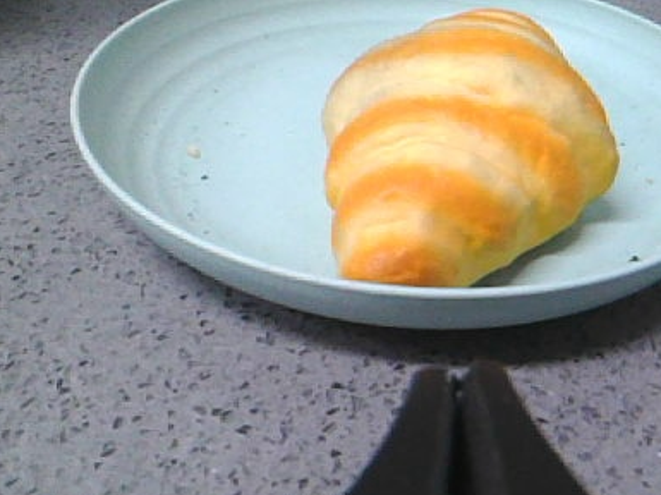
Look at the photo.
Estimate the width of the bread: is it above 0.1 m?
1) No 2) Yes

1)

To get to the pale green plate near 189,134, must the bread move right or left in the picture?
1) left 2) right

1)

